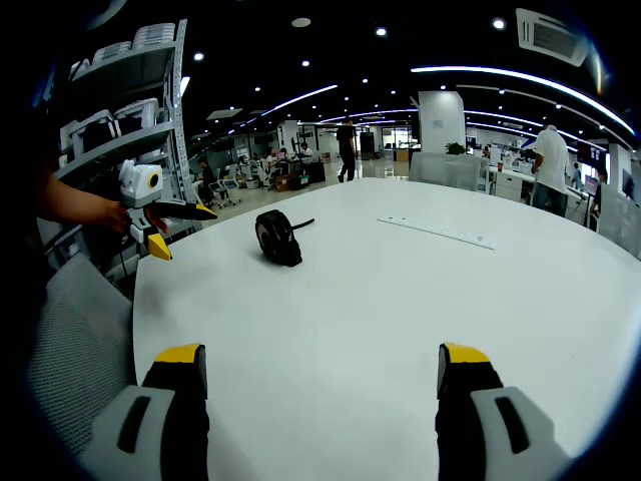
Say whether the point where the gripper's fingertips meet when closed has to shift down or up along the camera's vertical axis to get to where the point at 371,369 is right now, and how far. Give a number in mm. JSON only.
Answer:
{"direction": "down", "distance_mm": 53}

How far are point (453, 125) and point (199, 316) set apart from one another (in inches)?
247.59

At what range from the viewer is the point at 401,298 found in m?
0.26

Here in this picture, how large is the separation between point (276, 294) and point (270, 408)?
0.17m

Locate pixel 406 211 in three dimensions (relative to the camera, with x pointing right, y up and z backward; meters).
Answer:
(0.230, 0.104, -0.562)

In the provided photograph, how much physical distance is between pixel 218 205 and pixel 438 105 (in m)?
6.25

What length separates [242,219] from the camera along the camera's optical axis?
0.64 metres

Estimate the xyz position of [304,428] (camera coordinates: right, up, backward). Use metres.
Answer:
(-0.016, -0.146, -0.126)

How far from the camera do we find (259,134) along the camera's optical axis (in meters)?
5.72

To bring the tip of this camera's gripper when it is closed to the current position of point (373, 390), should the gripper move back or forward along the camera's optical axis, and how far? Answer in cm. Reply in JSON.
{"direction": "forward", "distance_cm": 2.9}

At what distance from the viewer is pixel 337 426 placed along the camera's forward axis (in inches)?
4.99

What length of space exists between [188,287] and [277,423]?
0.29 metres

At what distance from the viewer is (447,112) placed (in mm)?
4138

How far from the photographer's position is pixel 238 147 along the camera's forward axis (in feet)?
18.59

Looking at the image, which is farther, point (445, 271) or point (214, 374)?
point (445, 271)

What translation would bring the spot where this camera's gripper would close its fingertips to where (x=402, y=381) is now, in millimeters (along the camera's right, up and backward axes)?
(67, -60, -32)

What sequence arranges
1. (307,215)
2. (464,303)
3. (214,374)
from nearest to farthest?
(214,374)
(464,303)
(307,215)

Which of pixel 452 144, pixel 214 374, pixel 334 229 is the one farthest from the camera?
pixel 452 144

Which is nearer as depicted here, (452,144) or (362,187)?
(362,187)

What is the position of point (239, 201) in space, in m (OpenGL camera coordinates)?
(-1.905, 1.051, -4.424)

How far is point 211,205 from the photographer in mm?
4380

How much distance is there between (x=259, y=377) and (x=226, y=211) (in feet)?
13.80

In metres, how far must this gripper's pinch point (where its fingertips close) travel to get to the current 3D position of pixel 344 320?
0.12

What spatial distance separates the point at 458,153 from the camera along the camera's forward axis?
282.1 centimetres

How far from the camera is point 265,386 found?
165 mm

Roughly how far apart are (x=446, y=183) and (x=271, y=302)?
1.11m

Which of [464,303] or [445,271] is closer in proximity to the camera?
[464,303]
